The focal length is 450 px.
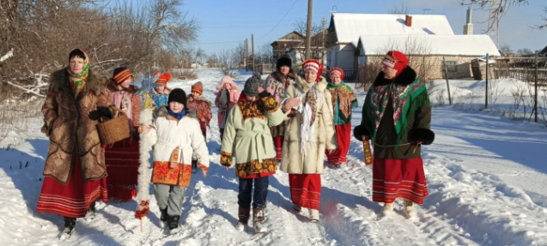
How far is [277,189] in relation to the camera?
6368mm

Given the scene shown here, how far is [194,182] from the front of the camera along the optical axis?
6.83 metres

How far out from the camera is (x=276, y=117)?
462 centimetres

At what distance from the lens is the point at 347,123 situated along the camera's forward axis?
24.9 feet

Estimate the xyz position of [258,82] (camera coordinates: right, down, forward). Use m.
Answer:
(-0.16, -0.43, 4.77)

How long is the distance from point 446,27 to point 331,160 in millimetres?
43827

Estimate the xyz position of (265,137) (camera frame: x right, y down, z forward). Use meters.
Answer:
(-0.09, 0.15, 4.75)

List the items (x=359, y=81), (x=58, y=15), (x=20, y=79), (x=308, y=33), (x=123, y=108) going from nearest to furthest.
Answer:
1. (x=123, y=108)
2. (x=58, y=15)
3. (x=20, y=79)
4. (x=308, y=33)
5. (x=359, y=81)

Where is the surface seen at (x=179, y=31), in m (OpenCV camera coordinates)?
(-8.26, -8.11, 38.88)

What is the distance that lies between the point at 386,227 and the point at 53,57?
517 inches

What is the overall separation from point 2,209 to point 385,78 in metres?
4.49

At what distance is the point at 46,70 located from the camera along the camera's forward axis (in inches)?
602

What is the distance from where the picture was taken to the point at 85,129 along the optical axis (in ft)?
15.2

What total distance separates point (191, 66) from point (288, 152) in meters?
58.7

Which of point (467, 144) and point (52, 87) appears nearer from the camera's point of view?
point (52, 87)

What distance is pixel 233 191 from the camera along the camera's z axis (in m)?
6.28

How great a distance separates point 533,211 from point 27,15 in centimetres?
1232

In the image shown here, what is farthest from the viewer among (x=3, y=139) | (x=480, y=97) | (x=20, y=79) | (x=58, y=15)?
(x=480, y=97)

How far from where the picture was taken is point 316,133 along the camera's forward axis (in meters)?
5.13

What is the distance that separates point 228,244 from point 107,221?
66.2 inches

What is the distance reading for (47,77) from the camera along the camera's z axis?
1510 cm

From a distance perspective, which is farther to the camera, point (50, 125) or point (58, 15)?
point (58, 15)

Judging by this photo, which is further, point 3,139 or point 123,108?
point 3,139
